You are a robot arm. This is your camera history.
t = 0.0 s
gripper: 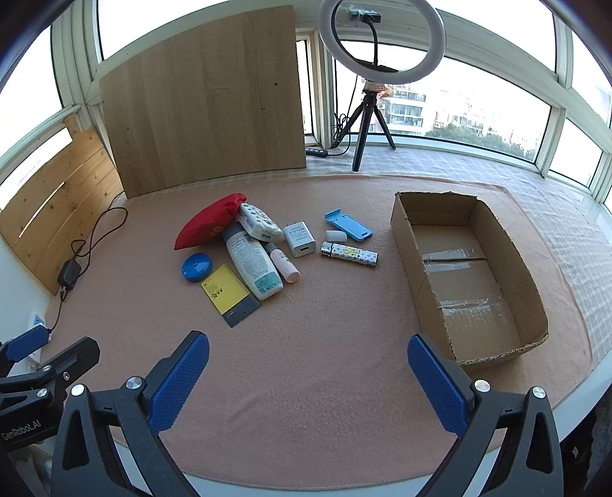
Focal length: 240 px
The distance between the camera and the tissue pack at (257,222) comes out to 321 millimeters.
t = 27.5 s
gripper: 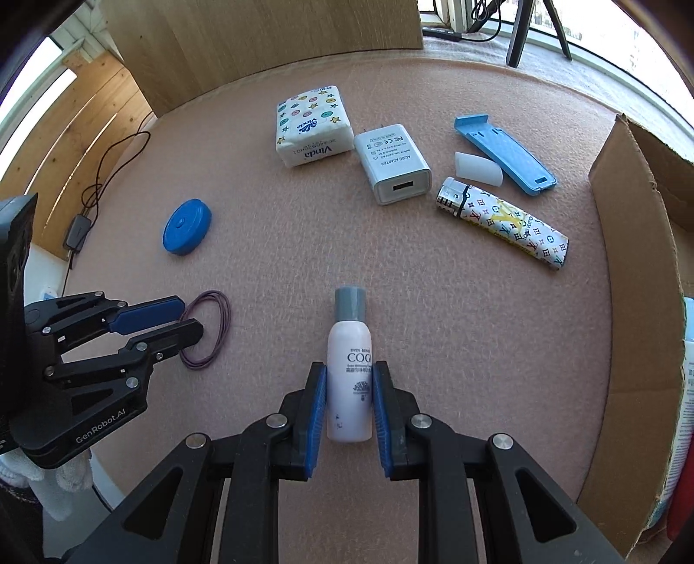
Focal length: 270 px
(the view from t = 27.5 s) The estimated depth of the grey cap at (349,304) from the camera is 123 millimeters.
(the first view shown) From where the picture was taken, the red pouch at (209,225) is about 324 millimeters away.
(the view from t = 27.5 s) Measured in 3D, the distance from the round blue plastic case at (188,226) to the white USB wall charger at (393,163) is 159 millimeters.
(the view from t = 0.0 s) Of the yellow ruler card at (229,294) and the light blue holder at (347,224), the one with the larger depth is the light blue holder.
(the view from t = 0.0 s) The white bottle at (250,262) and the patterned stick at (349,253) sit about 137 millimeters from each other.
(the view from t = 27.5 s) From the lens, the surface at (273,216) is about 172 millimeters away.
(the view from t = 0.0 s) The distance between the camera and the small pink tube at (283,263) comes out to 314 millimeters.
